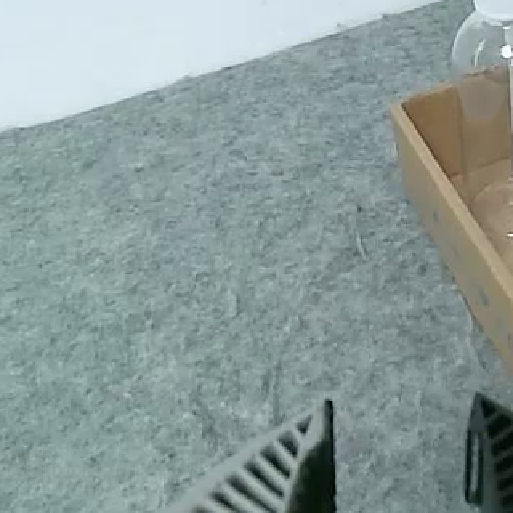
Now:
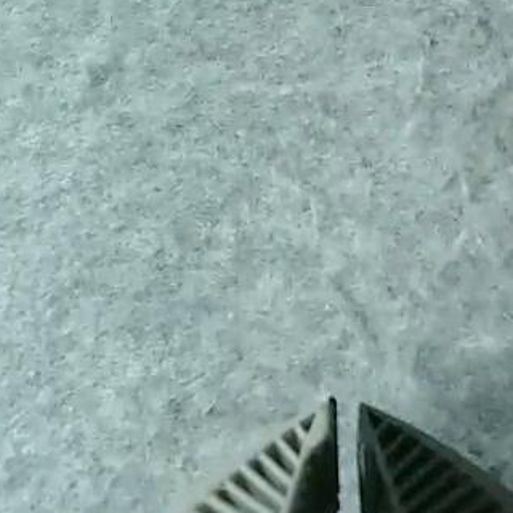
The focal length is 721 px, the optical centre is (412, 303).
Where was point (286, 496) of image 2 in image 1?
on the gripper
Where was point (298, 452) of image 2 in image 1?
on the gripper
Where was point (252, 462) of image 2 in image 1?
on the gripper
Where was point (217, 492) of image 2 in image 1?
on the gripper
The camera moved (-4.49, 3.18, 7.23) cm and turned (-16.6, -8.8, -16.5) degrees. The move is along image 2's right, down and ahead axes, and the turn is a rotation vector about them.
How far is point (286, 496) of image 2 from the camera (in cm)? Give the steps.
Match in image 1: it moves with the camera, so can't triangulate
Estimated depth ≈ 10.5 cm
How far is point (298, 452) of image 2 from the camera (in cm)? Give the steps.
Match in image 1: it moves with the camera, so can't triangulate
Estimated depth ≈ 11.9 cm
